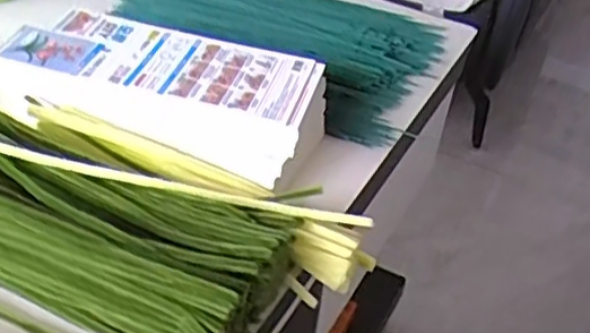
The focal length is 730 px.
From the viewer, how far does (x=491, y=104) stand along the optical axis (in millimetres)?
1671

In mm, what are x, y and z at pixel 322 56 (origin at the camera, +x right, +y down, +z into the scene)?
(30, -120, 799)

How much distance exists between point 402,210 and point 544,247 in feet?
0.889

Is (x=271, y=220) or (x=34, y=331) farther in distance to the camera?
(x=271, y=220)

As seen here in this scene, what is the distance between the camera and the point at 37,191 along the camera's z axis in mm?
531

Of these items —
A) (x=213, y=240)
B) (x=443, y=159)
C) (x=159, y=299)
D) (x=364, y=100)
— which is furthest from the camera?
(x=443, y=159)

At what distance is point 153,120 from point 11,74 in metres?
0.150

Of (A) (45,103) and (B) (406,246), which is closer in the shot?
(A) (45,103)

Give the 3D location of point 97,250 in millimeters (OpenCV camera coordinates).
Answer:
(-129, 55, 478)

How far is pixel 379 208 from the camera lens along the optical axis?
4.461 feet

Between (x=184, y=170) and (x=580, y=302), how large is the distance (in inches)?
36.76

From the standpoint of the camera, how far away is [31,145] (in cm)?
57.6

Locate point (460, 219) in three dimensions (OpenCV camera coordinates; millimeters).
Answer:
(315, 100, 1399)

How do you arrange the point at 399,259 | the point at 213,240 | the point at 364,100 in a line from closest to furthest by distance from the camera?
the point at 213,240, the point at 364,100, the point at 399,259

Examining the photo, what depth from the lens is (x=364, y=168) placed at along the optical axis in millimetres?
715

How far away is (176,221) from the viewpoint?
532mm

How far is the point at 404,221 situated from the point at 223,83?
2.586 feet

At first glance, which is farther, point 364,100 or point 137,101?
point 364,100

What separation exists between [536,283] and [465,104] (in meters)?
0.432

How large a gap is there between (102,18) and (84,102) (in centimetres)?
11.5

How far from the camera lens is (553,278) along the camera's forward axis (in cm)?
132.7

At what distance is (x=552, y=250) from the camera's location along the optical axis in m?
1.366

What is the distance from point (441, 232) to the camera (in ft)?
4.532
